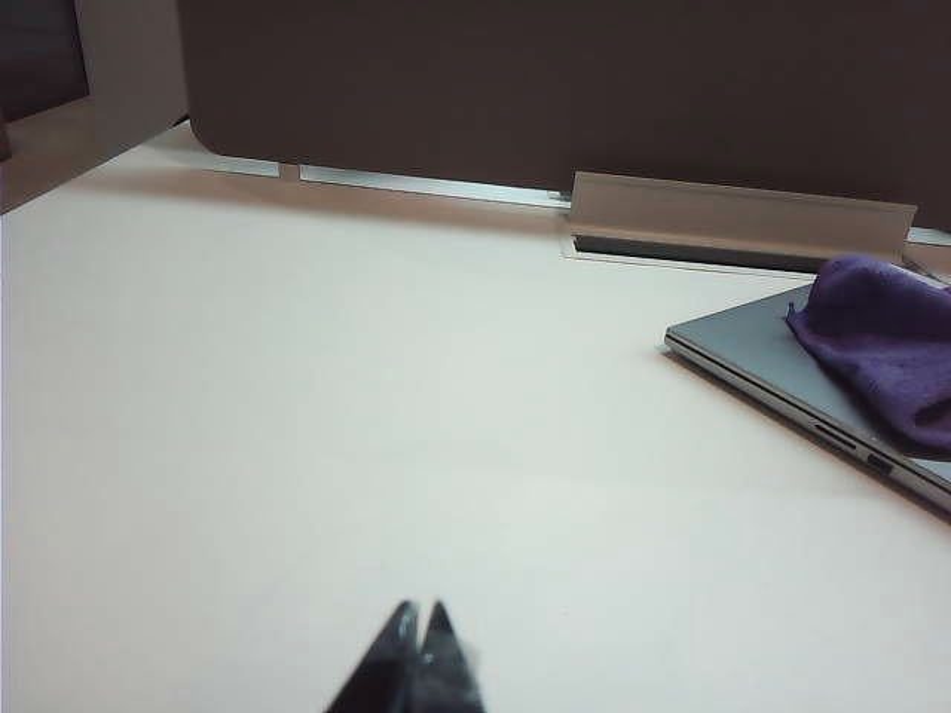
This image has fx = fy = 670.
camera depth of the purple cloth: 44.8 cm
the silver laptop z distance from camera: 47.1 cm
